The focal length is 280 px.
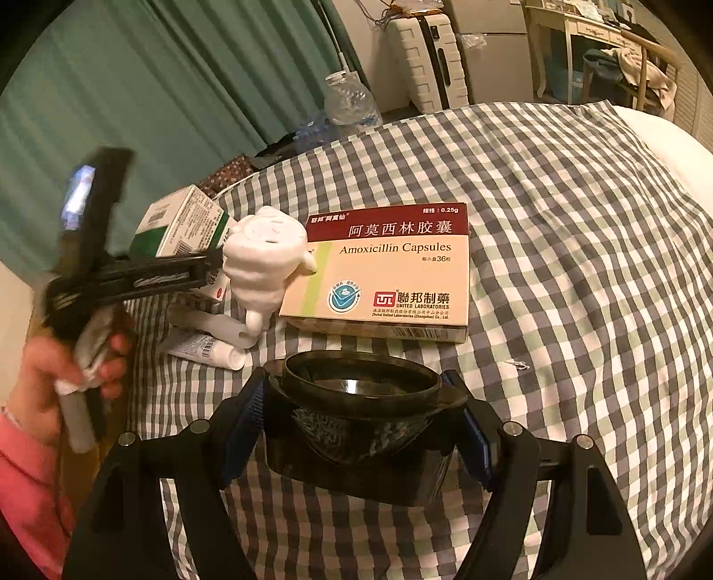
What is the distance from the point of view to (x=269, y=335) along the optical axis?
0.594 feet

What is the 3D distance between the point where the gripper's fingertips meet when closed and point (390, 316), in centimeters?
3.2

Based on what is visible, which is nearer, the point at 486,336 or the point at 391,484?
the point at 391,484

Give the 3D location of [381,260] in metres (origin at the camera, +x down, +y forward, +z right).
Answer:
(-0.020, 0.141, 0.013)

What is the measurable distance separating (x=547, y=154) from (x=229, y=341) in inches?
11.14

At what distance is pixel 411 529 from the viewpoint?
0.099m

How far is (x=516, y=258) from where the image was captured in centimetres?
14.4

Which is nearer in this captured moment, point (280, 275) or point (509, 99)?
point (280, 275)

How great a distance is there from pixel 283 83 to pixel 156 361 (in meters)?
1.799

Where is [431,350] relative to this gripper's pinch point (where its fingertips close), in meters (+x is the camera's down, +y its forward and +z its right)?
(-0.009, 0.013, 0.039)

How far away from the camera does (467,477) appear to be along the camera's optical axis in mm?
99

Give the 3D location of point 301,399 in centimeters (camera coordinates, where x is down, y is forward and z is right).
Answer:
(2.9, 7.6, -1.6)

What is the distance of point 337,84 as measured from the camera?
3.151ft

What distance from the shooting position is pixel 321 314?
14.2cm

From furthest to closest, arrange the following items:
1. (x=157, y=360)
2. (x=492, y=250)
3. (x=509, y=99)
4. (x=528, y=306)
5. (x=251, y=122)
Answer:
(x=251, y=122) → (x=509, y=99) → (x=157, y=360) → (x=492, y=250) → (x=528, y=306)

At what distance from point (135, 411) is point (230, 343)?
17.9cm

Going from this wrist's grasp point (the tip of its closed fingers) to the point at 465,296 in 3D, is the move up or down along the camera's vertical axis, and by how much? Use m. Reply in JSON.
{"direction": "up", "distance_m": 0.038}

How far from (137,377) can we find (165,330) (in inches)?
2.85

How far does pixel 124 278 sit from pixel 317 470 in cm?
16.5

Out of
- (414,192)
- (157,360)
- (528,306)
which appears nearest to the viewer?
(528,306)

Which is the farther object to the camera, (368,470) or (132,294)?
(132,294)

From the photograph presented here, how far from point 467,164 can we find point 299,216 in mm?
143

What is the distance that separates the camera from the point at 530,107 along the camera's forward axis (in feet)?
0.594

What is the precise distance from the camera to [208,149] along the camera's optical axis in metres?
1.251

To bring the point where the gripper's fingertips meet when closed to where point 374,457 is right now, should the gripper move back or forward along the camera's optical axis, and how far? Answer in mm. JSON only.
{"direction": "back", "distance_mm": 60}

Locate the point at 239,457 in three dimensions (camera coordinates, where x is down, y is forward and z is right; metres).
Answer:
(0.047, 0.066, -0.035)

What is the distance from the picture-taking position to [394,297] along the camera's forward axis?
5.16 inches
